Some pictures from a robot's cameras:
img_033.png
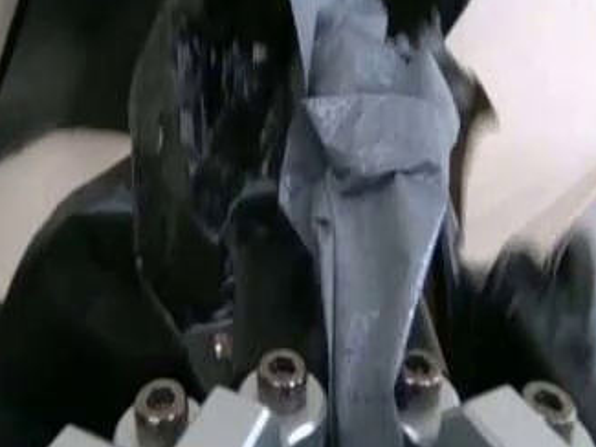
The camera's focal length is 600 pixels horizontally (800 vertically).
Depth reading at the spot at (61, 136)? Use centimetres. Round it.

44

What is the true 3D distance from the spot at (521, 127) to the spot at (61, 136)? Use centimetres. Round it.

49

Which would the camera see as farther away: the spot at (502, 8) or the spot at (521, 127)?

spot at (521, 127)

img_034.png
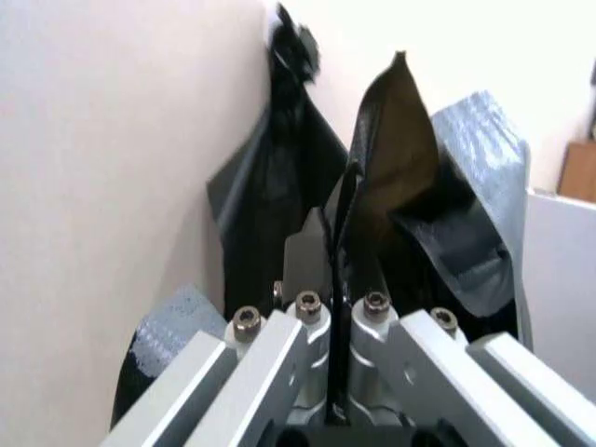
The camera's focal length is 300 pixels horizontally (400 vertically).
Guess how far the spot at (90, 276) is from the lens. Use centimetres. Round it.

33

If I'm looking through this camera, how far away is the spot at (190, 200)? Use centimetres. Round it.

39

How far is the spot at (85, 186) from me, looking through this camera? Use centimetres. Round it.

31

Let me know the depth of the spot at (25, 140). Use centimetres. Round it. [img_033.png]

37

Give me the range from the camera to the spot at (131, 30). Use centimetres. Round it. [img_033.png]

38

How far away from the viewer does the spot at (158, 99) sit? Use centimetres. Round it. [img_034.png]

34

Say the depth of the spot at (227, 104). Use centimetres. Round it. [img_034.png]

39

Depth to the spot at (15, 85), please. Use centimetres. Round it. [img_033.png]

33

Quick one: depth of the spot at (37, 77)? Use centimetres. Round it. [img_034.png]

27

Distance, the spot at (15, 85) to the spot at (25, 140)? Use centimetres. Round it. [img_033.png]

5

